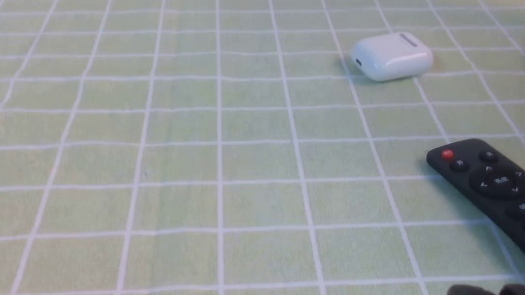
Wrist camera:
Looking at the picture, what's the actual width of the white earbud case near (x=392, y=54) in cm? Tell me briefly. 5.3cm wide.
Between the black remote near (x=517, y=208) and the white earbud case near (x=392, y=54), which is further from where the shot was taken? Tell me briefly. The white earbud case.
Please compute the straight-line distance between the white earbud case near (x=392, y=54) and the black remote near (x=517, y=208). Answer in cm. Answer in a sentence. It comes to 16.6cm.
